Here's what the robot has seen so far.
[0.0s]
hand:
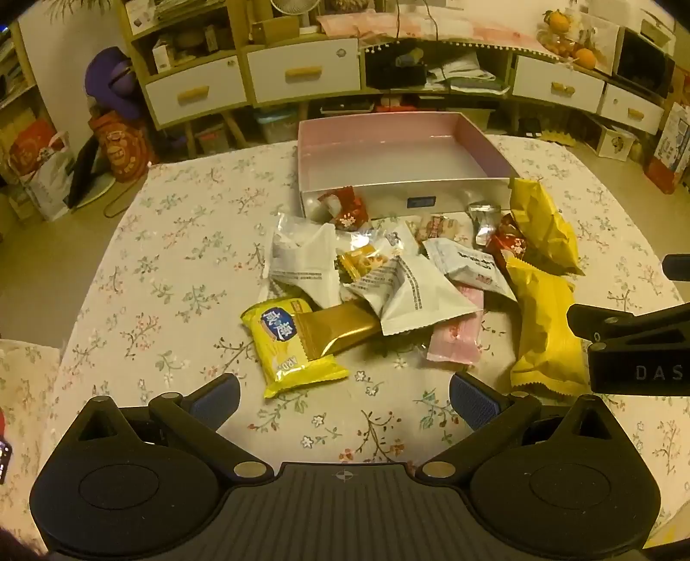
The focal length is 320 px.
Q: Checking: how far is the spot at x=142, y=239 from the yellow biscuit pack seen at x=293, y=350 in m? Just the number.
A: 0.297
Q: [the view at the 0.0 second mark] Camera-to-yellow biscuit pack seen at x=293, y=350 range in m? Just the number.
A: 0.235
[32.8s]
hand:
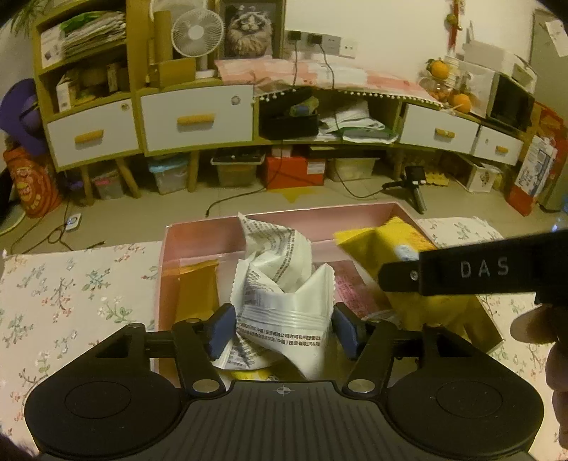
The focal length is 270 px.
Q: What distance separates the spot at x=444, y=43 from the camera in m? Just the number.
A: 0.870
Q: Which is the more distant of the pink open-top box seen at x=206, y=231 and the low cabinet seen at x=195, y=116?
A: low cabinet
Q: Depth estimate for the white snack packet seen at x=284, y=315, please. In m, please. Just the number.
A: 0.128
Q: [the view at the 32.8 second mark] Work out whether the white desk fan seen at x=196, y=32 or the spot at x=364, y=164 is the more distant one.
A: spot at x=364, y=164
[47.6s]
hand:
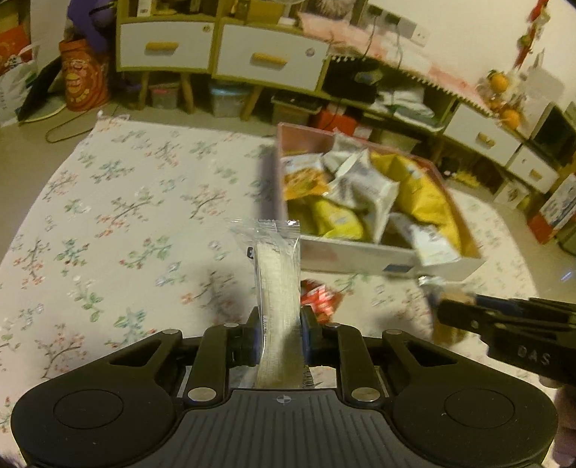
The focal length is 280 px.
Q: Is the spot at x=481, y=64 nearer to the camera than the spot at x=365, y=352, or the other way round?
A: spot at x=365, y=352
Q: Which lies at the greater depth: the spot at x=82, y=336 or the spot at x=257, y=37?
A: spot at x=257, y=37
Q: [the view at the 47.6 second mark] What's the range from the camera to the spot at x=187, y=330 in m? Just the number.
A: 0.205
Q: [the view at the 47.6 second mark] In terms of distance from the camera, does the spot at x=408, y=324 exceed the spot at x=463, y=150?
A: no
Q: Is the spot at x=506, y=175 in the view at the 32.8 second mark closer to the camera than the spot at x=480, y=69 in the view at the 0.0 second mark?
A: no
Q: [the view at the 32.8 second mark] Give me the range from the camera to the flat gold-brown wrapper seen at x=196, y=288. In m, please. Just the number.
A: 0.208
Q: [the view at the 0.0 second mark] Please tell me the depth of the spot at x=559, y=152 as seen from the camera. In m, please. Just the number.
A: 0.445
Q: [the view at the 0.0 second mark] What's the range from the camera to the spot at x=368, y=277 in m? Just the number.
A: 0.244
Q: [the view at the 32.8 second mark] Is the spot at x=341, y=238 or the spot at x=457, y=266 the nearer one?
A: spot at x=457, y=266
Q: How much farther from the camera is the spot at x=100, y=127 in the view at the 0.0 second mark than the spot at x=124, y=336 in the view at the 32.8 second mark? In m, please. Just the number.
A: 0.810
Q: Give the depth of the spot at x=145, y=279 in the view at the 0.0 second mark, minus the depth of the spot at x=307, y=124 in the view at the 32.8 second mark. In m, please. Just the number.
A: -0.503
